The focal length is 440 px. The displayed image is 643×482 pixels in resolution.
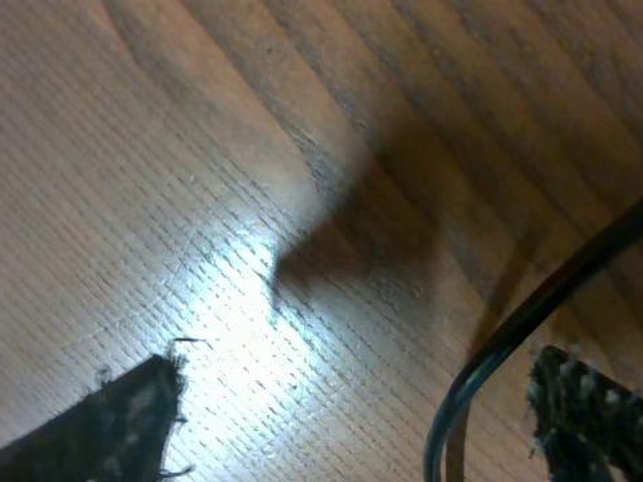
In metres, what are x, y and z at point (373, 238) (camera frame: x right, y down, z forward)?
(0.014, -0.001, 0.114)

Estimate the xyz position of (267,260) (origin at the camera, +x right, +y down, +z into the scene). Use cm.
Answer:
(-1.5, 0.5, 12.3)

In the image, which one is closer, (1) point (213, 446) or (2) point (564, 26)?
(2) point (564, 26)

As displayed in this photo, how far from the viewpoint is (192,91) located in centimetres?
11.7

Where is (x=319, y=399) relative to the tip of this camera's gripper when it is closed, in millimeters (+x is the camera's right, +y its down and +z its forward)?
(-5, 13, 35)

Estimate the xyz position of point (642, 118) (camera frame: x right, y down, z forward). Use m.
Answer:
(0.071, -0.027, 0.092)

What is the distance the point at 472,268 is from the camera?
0.359 ft

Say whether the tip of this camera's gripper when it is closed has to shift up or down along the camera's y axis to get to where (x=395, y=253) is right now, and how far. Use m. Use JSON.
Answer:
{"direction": "up", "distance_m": 0.031}

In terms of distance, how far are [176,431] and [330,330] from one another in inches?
2.65

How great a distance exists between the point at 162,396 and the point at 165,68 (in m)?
0.083

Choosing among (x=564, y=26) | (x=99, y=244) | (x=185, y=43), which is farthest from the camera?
(x=99, y=244)

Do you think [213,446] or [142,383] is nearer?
[142,383]

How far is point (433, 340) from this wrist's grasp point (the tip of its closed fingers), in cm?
3.5

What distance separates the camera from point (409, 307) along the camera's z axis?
0.116 metres

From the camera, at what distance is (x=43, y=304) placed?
14.7 centimetres

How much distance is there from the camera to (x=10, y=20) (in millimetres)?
126

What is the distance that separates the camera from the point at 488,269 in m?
0.109

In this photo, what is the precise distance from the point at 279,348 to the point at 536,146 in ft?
0.289

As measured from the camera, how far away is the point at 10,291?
0.491 ft

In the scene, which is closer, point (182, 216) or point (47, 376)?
point (182, 216)

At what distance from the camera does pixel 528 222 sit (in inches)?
4.07

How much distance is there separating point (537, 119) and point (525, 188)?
0.63 inches

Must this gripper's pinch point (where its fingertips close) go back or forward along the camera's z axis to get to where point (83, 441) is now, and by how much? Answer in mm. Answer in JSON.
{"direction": "back", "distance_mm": 28}

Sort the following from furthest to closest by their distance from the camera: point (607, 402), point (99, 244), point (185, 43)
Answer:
1. point (99, 244)
2. point (185, 43)
3. point (607, 402)

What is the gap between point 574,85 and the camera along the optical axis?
94 mm

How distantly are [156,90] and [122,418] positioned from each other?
84mm

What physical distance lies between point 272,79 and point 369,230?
0.046 meters
